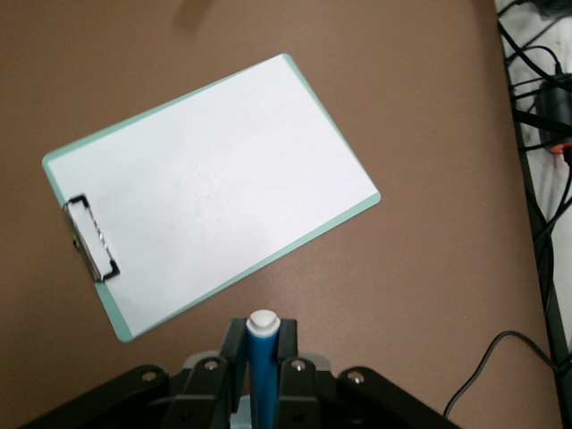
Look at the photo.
**Question:** Estimate the camera's range to point (476,226).
**Answer:** Around 391mm.

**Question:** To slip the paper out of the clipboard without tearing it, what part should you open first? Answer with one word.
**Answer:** Clip

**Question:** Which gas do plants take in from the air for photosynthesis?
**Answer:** Carbon dioxide

**Question:** Judging by depth only, is the slim blue marker at pixel (263,371) nearer to the viewer than point (336,407)? Write 1 for yes and 0 for no.
**Answer:** 0

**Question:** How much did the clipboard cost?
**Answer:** I can't tell the clipboard's price from the photo.

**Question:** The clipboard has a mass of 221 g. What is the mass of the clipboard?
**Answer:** 221 g

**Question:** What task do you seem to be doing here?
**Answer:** You seem to be holding a blue marker near a clipboard, perhaps to write or draw on its blank paper.

